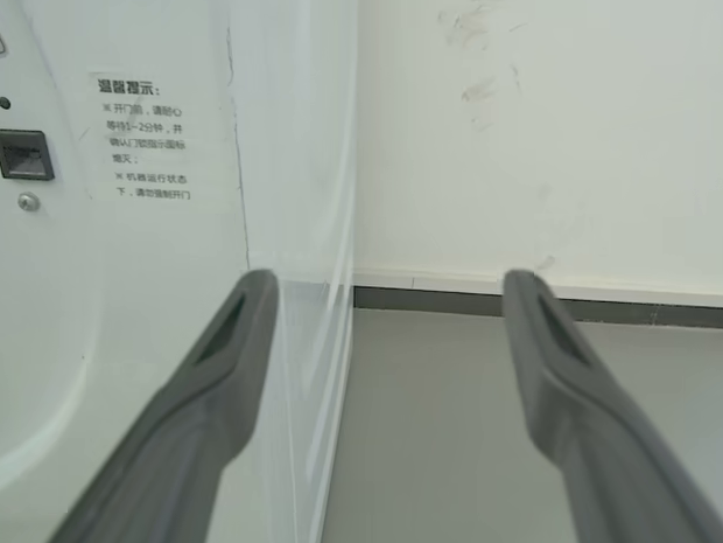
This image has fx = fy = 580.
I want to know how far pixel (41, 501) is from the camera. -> 35.1 cm
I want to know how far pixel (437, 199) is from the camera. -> 88.5 cm
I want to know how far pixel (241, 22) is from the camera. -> 21.5 cm
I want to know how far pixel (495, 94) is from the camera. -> 79.6 cm
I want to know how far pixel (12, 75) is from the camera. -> 23.5 cm
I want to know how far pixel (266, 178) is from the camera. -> 27.2 cm
